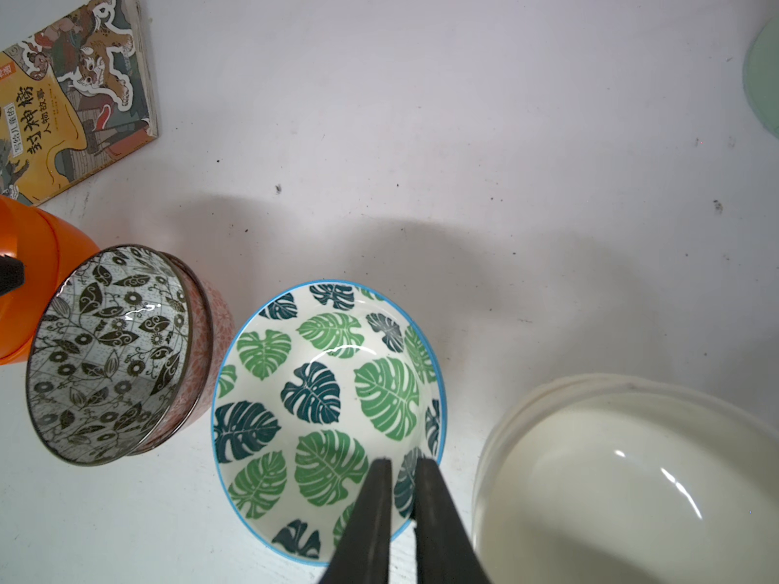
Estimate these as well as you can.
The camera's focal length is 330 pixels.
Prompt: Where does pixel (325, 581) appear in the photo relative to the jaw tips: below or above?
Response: In the photo, pixel (325, 581) is below the jaw tips.

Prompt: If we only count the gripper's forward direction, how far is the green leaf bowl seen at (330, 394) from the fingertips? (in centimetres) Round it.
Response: Looks like 9 centimetres.

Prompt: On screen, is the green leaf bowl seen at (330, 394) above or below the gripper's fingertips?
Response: The green leaf bowl seen at (330, 394) appears above the gripper's fingertips in the camera image.

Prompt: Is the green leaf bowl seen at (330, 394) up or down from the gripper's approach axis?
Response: In the gripper's frame, pointing straight at the green leaf bowl seen at (330, 394) requires the gripper to move down.

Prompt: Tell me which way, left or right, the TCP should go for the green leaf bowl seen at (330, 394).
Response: For the green leaf bowl seen at (330, 394), it's left.

